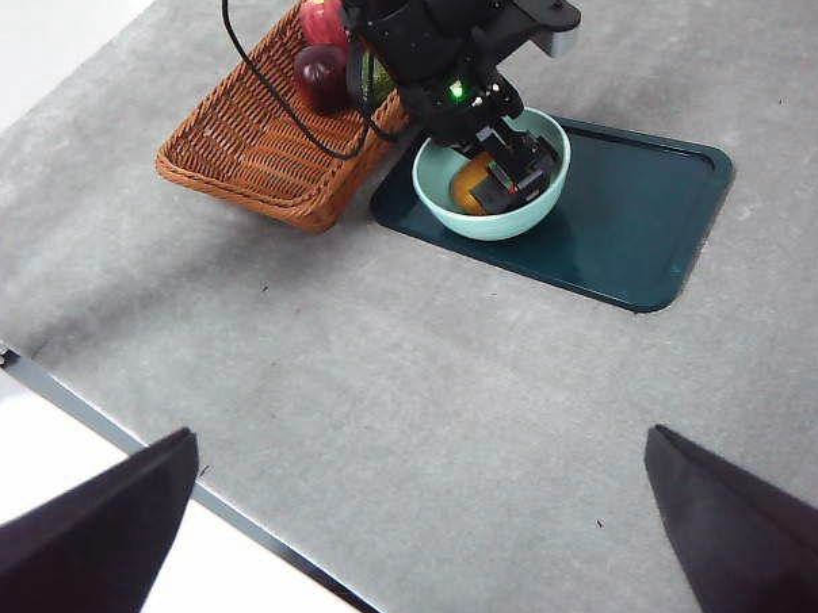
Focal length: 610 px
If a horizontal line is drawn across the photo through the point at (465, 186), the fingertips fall below it.
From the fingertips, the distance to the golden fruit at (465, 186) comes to 37.6 centimeters.
